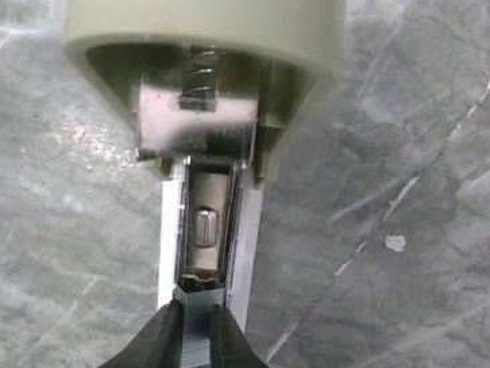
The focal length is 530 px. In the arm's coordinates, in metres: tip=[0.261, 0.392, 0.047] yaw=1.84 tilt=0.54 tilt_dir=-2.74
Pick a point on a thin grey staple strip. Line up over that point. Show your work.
Thin grey staple strip: at (197, 338)
Going straight down, the gripper lands at: (194, 316)
Offset right in the image ≈ 0.000 m
Offset up in the image ≈ -0.007 m
Image right, in the arm's axes = (cos(yaw), sin(yaw)) = (cos(1.84), sin(1.84)) = (-0.266, 0.964)
Image up, in the arm's axes = (-sin(yaw), cos(yaw)) = (-0.964, -0.266)
Move = offset right × image right + offset up × image up = 0.000 × (-0.266, 0.964) + (-0.007) × (-0.964, -0.266) = (0.007, 0.002) m
Target = tip + move = (0.261, 0.392) + (0.007, 0.002) = (0.268, 0.394) m
Length of the move = √(0.007² + 0.002²) = 0.007 m
Lined up already (within 0.02 m)? 0.007 < 0.02, so yes
